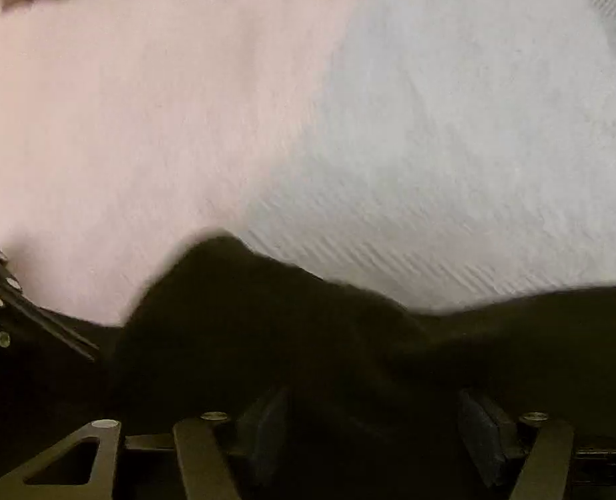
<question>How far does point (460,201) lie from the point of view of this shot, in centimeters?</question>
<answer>That's 22.6 centimeters.</answer>
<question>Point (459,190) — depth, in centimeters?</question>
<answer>Point (459,190) sits about 23.0 centimeters away.</answer>
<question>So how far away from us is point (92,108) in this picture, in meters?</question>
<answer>I'd say 0.346 meters.</answer>
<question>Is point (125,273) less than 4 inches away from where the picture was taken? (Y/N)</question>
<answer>N</answer>
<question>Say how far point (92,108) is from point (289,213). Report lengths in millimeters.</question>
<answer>That's roughly 213 millimeters.</answer>
